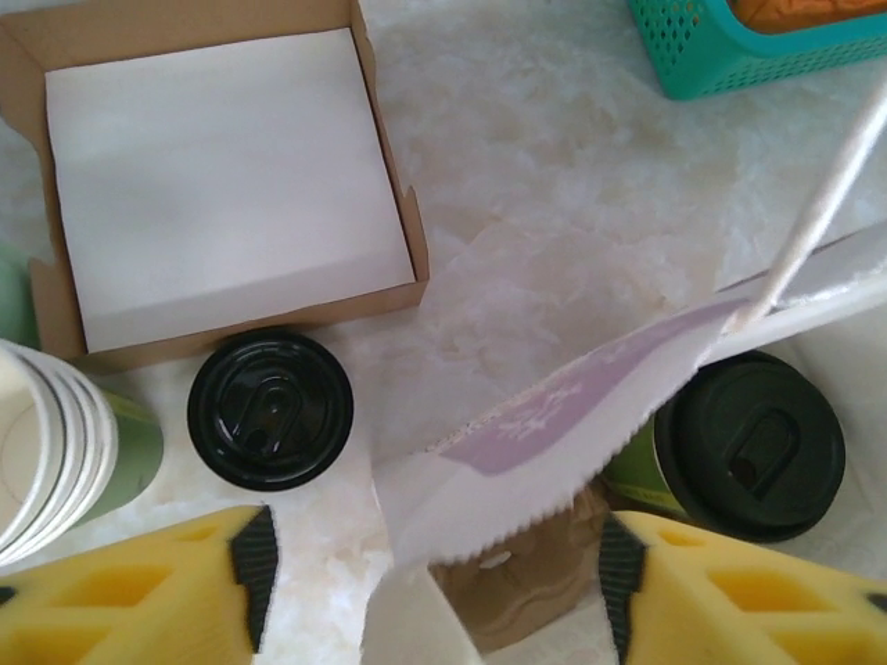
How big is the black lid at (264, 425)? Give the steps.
True size: about 8.9 cm
Edge pixels: (241, 485), (300, 335)
Apparent size = sqrt((300 - 241)^2 + (485 - 335)^2) = 161 px
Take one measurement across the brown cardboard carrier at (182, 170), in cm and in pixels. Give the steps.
True size: about 21.4 cm
Edge pixels: (44, 195), (385, 135)
Apparent size = sqrt((385 - 44)^2 + (195 - 135)^2) = 346 px
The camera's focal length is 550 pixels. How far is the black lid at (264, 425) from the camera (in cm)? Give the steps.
Distance = focal length * true size / apparent size = 550 * 8.9 / 161 = 30.4 cm
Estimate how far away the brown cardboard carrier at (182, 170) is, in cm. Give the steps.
Distance = focal length * true size / apparent size = 550 * 21.4 / 346 = 34.0 cm
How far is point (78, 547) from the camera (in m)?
0.310
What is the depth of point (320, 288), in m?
0.343
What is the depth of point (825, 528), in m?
0.251
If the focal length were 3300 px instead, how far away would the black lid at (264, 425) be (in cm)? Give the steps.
Distance = focal length * true size / apparent size = 3300 * 8.9 / 161 = 182.4 cm
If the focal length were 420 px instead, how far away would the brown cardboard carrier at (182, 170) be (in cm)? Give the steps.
Distance = focal length * true size / apparent size = 420 * 21.4 / 346 = 26.0 cm
